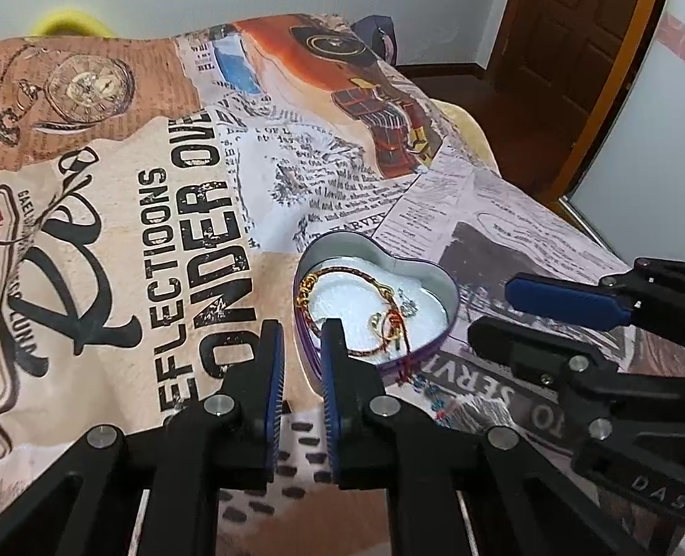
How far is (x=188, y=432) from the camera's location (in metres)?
0.070

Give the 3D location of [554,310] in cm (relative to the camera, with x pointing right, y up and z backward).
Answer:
(9.0, -1.6, -14.5)

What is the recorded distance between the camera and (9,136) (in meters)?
0.307

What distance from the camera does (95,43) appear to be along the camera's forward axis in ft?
1.522

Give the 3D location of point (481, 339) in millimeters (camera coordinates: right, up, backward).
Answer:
(58, -27, -153)

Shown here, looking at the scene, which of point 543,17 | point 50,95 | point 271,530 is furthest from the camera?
point 543,17

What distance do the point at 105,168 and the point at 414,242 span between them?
25.7 centimetres

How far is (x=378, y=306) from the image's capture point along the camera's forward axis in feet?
0.769

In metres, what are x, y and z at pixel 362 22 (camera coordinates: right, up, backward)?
(0.098, 0.974, -1.243)

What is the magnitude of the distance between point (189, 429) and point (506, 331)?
11.9 cm

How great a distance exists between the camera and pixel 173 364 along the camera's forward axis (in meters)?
0.198

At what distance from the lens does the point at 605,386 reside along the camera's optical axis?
9.4cm

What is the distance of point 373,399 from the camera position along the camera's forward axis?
0.086m

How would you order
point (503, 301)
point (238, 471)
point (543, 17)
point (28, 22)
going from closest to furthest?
point (238, 471) → point (503, 301) → point (28, 22) → point (543, 17)

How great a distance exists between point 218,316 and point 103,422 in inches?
3.65

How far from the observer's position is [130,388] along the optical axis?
185 mm

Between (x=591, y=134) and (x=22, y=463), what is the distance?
4.538 ft

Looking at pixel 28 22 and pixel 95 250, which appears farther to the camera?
pixel 28 22

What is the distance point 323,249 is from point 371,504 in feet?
0.517

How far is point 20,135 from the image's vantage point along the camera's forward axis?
0.309 meters

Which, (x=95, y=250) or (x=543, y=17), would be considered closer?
(x=95, y=250)

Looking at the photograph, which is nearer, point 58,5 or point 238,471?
point 238,471

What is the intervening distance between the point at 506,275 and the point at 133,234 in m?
0.277
